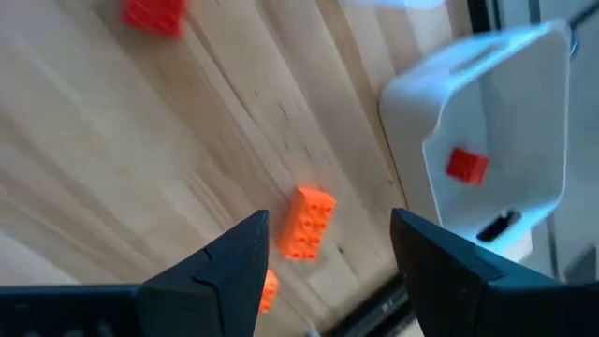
If I'm looking through this camera, how far away is the surface at (138, 207)?
22.6 centimetres
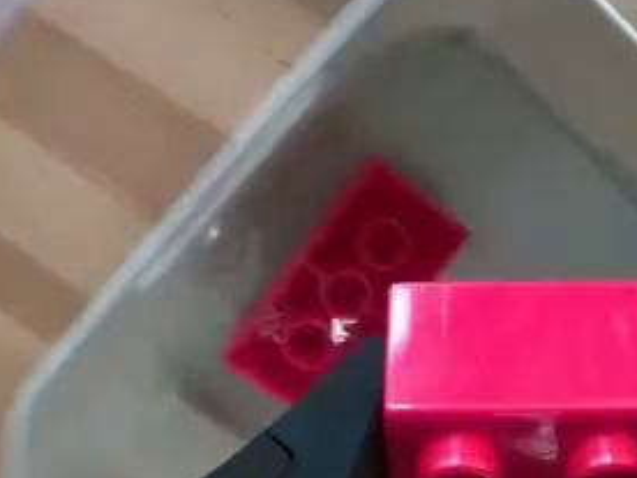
If I'm looking through this camera, how far away is the surface at (208, 100)?
21.4 centimetres
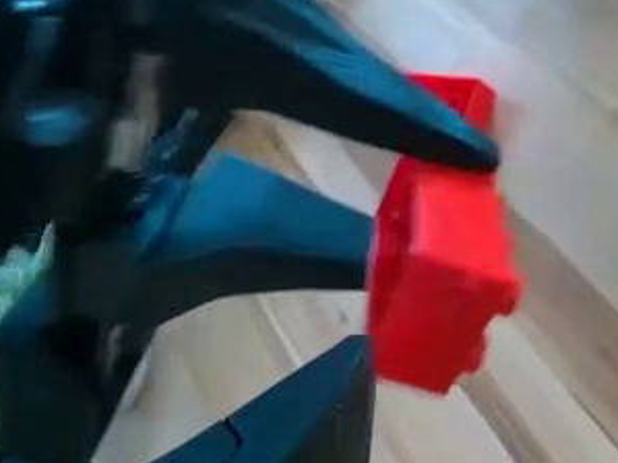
If I'm looking through this camera, how far away is the surface at (275, 447)?
7.0 centimetres
